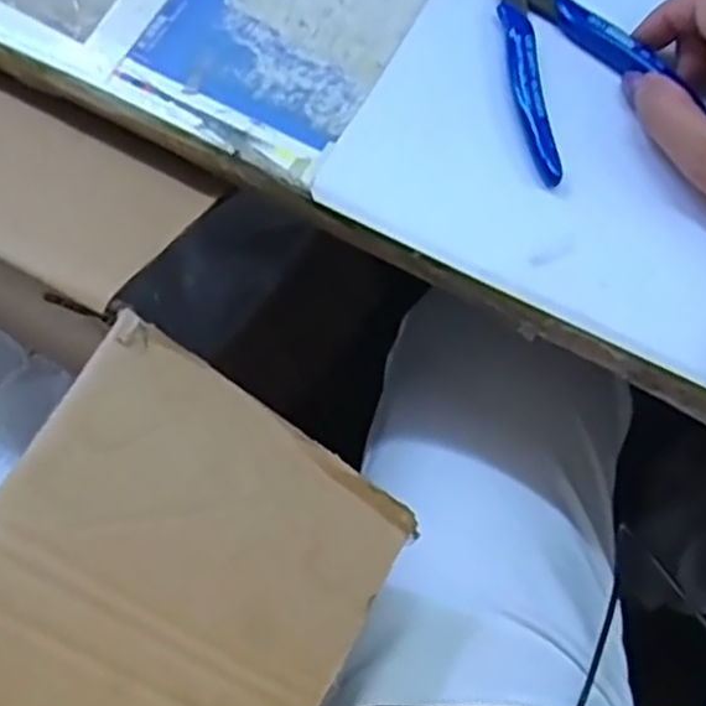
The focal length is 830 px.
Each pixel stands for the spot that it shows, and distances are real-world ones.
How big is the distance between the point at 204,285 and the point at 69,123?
0.383 meters

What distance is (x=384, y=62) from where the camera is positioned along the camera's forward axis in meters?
0.379

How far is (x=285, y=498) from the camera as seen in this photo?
35.1cm

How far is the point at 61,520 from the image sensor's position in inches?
12.23

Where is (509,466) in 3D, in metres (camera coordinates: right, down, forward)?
(0.089, 0.065, 0.470)

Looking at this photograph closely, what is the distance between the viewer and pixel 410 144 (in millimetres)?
364

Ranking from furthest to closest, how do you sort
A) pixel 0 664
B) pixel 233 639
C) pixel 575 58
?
pixel 575 58, pixel 233 639, pixel 0 664

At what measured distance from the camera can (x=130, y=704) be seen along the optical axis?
1.032 ft

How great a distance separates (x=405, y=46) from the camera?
0.381m

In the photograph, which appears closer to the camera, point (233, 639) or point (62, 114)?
point (233, 639)

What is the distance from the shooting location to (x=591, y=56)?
0.378m

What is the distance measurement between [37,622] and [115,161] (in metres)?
0.209

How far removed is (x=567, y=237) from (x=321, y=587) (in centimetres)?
18.2

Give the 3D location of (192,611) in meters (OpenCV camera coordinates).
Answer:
(-0.064, 0.103, 0.327)

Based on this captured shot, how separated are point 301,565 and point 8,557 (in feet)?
0.379

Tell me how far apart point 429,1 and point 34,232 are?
210mm

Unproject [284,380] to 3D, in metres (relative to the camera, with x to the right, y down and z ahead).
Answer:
(-0.070, 0.029, 0.847)

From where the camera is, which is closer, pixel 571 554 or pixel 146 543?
pixel 146 543

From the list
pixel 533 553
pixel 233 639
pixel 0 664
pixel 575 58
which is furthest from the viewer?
pixel 533 553

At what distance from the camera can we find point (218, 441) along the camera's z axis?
34.0 cm

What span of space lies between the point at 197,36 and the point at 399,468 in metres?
0.242

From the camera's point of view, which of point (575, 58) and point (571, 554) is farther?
point (571, 554)

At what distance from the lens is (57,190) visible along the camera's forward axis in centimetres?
37.8
